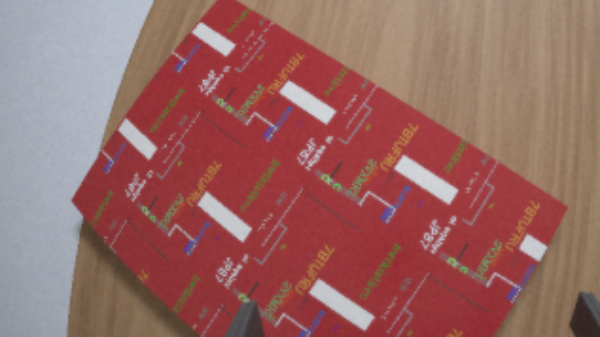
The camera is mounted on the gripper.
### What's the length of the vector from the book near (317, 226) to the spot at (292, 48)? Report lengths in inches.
3.7 inches

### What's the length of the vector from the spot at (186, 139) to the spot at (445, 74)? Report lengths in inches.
5.7 inches

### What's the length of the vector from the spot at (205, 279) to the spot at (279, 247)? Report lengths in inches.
1.7 inches

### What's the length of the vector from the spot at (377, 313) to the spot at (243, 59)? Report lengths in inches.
5.8 inches

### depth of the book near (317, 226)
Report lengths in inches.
7.7 inches

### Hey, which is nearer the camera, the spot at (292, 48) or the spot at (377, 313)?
the spot at (377, 313)

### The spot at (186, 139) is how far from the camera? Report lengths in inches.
8.6 inches

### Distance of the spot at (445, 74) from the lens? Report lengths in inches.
8.2 inches

